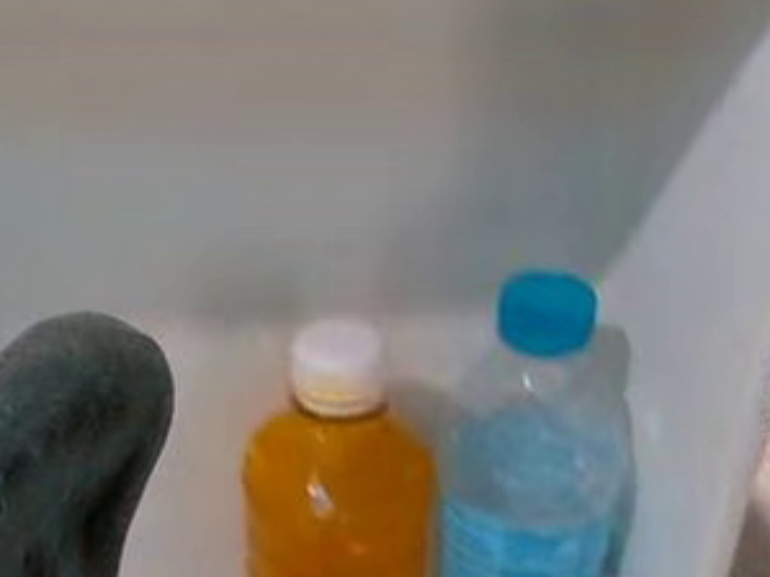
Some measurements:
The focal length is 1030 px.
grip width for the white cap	27 mm
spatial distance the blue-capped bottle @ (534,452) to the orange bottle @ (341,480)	62 mm
